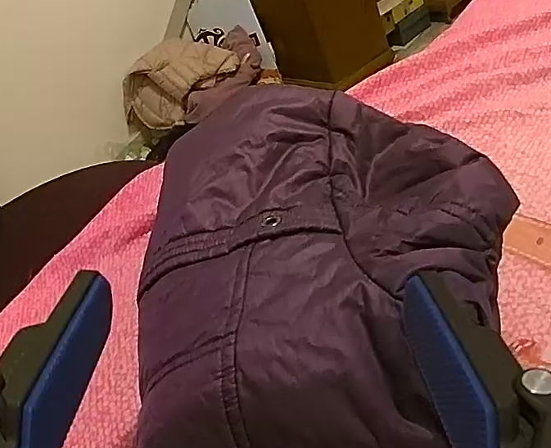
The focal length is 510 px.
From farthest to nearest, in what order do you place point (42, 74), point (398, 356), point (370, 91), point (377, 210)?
point (42, 74) → point (370, 91) → point (377, 210) → point (398, 356)

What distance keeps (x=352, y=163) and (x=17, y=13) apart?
156.0 centimetres

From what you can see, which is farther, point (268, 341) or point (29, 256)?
point (29, 256)

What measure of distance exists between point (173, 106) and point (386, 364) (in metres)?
1.452

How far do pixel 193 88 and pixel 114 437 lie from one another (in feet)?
4.489

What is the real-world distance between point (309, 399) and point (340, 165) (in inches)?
6.19

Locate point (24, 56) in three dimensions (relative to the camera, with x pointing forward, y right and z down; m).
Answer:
(1.485, -0.845, -0.539)

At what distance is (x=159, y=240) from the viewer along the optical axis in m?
0.340

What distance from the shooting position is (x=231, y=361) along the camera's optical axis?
241 mm

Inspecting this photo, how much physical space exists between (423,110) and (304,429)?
1.382ft

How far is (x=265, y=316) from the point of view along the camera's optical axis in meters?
0.250

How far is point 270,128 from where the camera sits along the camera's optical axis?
345mm

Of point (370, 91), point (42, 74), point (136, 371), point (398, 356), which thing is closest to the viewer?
point (398, 356)

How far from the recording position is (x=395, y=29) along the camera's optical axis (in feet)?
6.000

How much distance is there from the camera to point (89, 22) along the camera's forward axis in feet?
5.188

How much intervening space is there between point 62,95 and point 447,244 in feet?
5.440

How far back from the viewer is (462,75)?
0.569 meters

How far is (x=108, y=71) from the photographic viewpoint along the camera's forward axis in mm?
1685

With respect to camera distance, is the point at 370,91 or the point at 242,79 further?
the point at 242,79

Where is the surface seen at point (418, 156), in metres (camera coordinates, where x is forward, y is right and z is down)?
(0.298, 0.087, -0.039)

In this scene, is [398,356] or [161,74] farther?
[161,74]

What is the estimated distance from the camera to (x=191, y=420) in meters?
0.233

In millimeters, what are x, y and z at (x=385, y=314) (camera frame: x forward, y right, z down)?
(228, 50, 43)
